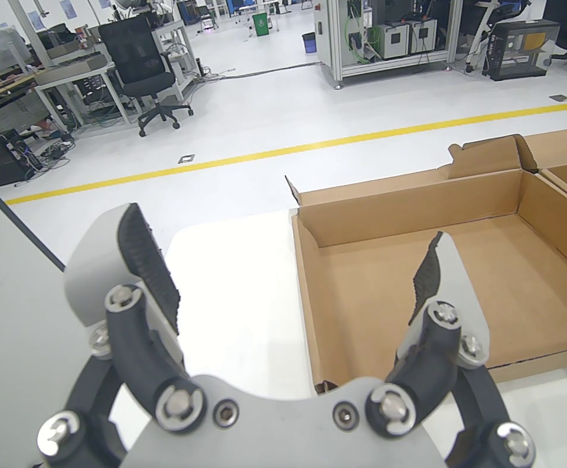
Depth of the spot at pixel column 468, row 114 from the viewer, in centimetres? 207.2 centimetres
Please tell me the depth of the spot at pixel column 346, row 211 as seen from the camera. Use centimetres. 39.0 centimetres
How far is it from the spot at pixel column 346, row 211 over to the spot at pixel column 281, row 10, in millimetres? 7265 millimetres
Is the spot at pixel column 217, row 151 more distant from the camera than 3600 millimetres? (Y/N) N
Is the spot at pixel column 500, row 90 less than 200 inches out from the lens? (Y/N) Y
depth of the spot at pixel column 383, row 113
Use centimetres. 231.7 centimetres
